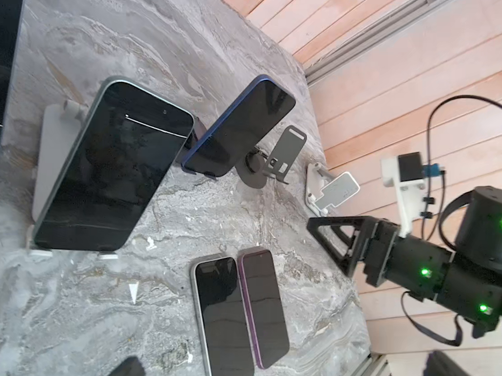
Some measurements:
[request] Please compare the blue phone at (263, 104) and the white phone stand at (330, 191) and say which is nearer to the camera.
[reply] the blue phone
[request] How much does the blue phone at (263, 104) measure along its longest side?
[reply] 0.144 metres
